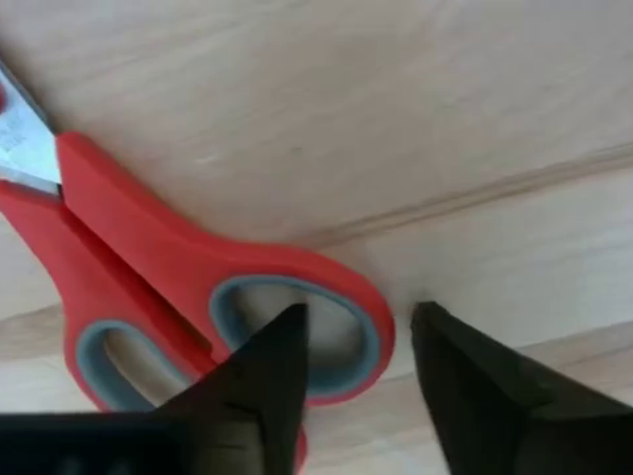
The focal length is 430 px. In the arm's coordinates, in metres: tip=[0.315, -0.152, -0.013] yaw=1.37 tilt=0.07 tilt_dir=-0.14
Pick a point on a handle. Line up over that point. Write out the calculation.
Handle: pixel (108, 298)
Spot straight below the gripper: (355, 316)
Error right in the picture ~ -0.057 m
Error up in the picture ~ 0.012 m
Picture right, in the arm's axes = (cos(yaw), sin(yaw)) = (cos(1.37), sin(1.37)) = (0.199, 0.980)
Picture up, in the arm's axes = (-sin(yaw), cos(yaw)) = (-0.980, 0.199)
Move = error right * picture right + error up * picture up = -0.057 * (0.199, 0.980) + 0.012 * (-0.980, 0.199) = (-0.023, -0.053) m
New position = tip + move = (0.315, -0.152) + (-0.023, -0.053) = (0.292, -0.205) m
Distance to move = sqrt((-0.023)**2 + (-0.053)**2) = 0.058 m
Already lined up (within 0.02 m)? 0.058 >= 0.02, so no
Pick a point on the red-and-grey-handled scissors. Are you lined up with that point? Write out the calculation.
Red-and-grey-handled scissors: pixel (147, 275)
Spot straight below the gripper: (355, 316)
Error right in the picture ~ -0.048 m
Error up in the picture ~ 0.018 m
Picture right, in the arm's axes = (cos(yaw), sin(yaw)) = (cos(1.37), sin(1.37)) = (0.199, 0.980)
Picture up, in the arm's axes = (-sin(yaw), cos(yaw)) = (-0.980, 0.199)
Move = error right * picture right + error up * picture up = -0.048 * (0.199, 0.980) + 0.018 * (-0.980, 0.199) = (-0.027, -0.043) m
New position = tip + move = (0.315, -0.152) + (-0.027, -0.043) = (0.288, -0.195) m
Distance to move = sqrt((-0.027)**2 + (-0.043)**2) = 0.051 m
Lined up (within 0.02 m)? 0.051 >= 0.02, so no
